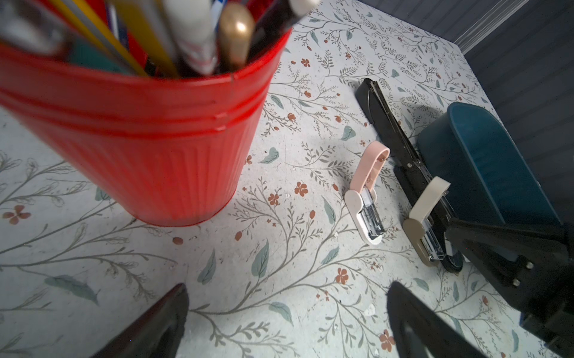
> What move in the plane perpendicular to the gripper's axis makes the tool tip face the red bucket at (156, 138) head-on (centimeters)? Just the number. Positive means right and up.
-3.8, 7.1
